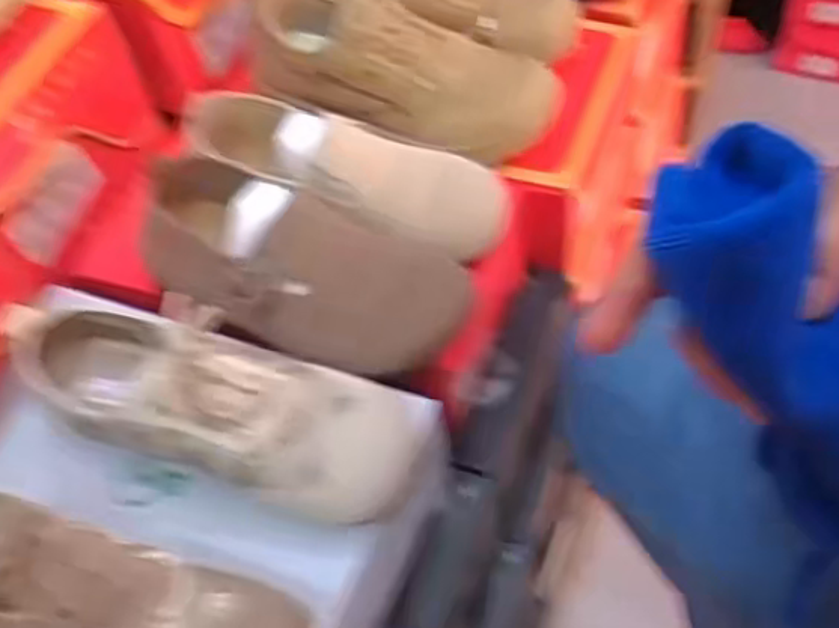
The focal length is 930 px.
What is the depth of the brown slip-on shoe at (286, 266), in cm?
58.0
